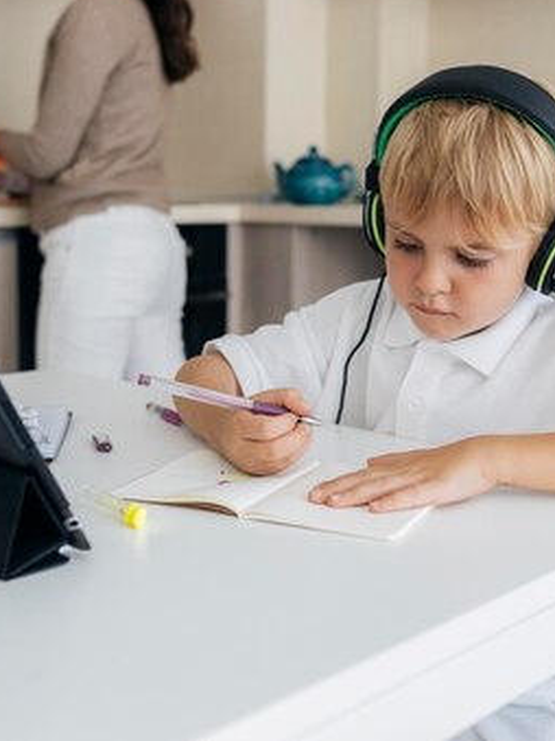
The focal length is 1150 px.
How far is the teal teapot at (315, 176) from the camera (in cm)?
294.3
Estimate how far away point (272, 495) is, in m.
0.823
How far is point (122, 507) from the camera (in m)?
0.789
